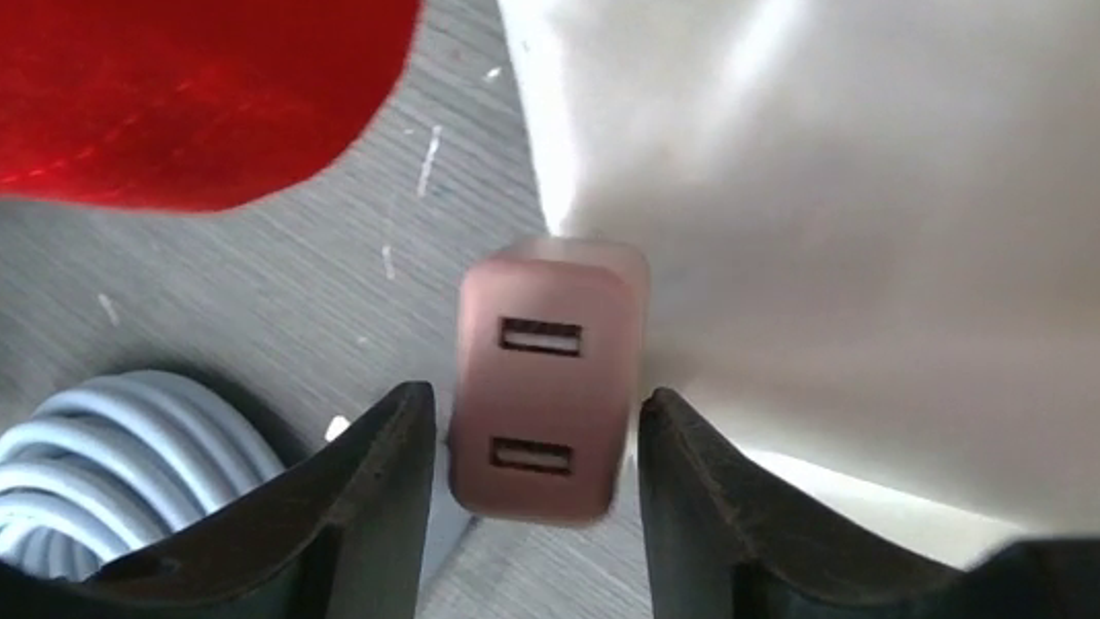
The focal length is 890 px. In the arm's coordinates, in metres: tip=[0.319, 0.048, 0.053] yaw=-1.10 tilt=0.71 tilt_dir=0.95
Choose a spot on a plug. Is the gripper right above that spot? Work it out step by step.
Plug: at (556, 295)
Going straight down, the gripper lands at: (530, 402)
Gap right in the image ≈ 0.012 m
Gap up in the image ≈ 0.024 m
Image right, in the arm's axes = (cos(yaw), sin(yaw)) = (cos(-1.10), sin(-1.10)) = (0.454, -0.891)
Image up, in the arm's axes = (-sin(yaw), cos(yaw)) = (0.891, 0.454)
Move = gap right × image right + gap up × image up = 0.012 × (0.454, -0.891) + 0.024 × (0.891, 0.454) = (0.027, 0.000) m
New position = tip + move = (0.319, 0.048) + (0.027, 0.000) = (0.346, 0.048) m
Length of the move = √(0.027² + 0.000²) = 0.027 m
Lined up (within 0.02 m)? 0.027 ≥ 0.02, so no
